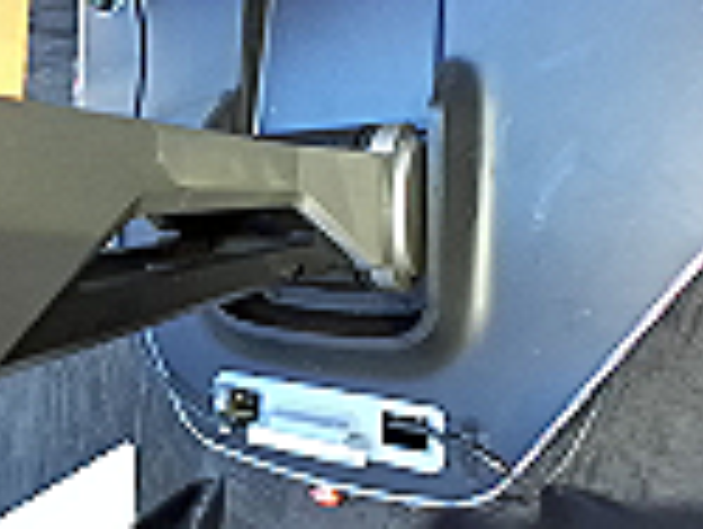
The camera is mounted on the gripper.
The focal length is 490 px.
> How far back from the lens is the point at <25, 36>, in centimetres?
97
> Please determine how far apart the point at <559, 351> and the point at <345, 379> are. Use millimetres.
172
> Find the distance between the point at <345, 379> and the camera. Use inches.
17
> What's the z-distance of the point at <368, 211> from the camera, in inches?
13
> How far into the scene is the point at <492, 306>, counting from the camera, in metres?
0.40
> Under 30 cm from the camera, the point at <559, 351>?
No
